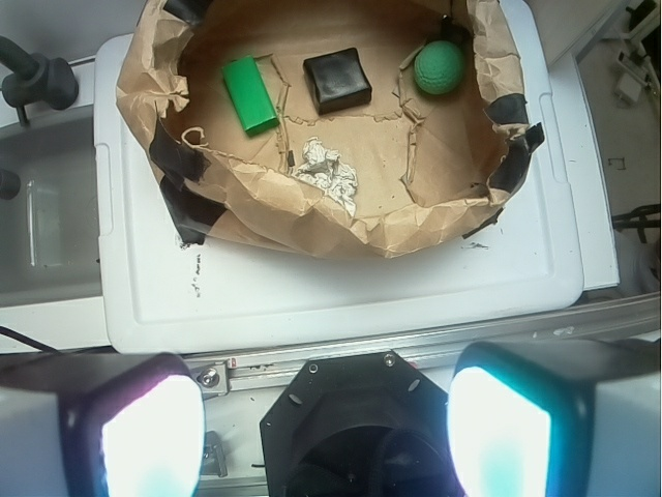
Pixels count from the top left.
Operator: depth of point [313, 88]
Robot: 28.4 cm
Operator: What is the depth value of point [207, 106]?
Robot: 29.6 cm
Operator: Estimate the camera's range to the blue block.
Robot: Not in this picture
